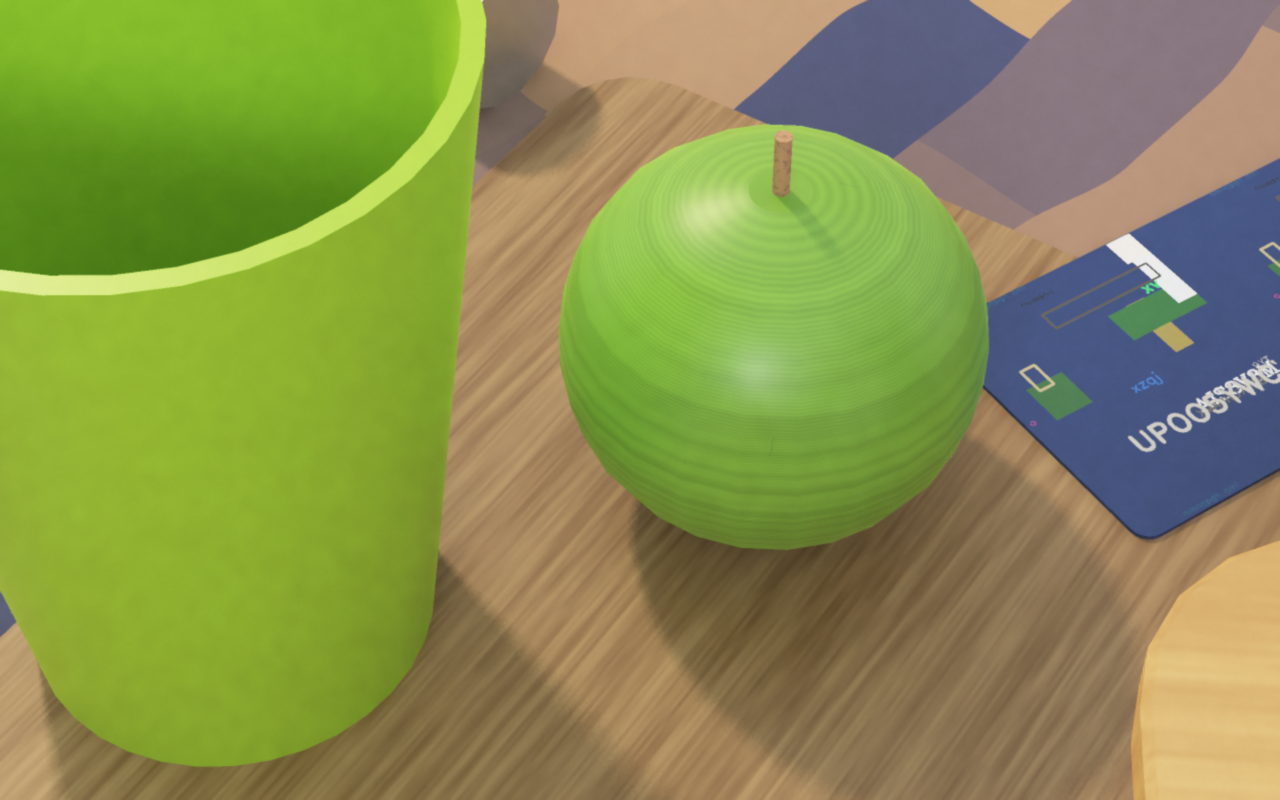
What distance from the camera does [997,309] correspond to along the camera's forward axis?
1.380 ft

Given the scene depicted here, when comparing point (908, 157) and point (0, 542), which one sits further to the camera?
point (908, 157)

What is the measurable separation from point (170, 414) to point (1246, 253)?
0.21m

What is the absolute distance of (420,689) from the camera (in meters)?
0.37

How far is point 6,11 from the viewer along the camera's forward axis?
0.34 metres

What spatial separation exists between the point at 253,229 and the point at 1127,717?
145mm

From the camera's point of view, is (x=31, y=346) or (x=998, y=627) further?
(x=998, y=627)

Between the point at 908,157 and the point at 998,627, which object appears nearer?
the point at 998,627

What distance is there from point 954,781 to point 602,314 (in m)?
0.08

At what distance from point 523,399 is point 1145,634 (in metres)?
0.11

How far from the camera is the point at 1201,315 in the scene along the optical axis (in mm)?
420

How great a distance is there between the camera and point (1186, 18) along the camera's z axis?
47.5cm

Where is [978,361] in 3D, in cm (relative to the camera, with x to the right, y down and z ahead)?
(4.9, -0.6, 36.4)

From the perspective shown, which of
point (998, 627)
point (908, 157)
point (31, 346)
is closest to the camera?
point (31, 346)

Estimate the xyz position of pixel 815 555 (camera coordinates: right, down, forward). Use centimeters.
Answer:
(2.7, 2.4, 38.6)

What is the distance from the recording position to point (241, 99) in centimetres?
35.2

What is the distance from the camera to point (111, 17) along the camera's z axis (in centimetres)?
34.3

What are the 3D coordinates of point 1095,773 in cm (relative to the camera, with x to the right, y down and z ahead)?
(6.5, 5.3, 35.9)

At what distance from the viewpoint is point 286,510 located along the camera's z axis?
12.34 inches

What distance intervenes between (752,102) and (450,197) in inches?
6.60

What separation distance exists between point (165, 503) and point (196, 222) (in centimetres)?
7.3

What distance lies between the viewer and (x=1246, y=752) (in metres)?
0.23

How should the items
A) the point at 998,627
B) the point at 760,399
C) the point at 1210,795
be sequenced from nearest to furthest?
1. the point at 1210,795
2. the point at 760,399
3. the point at 998,627
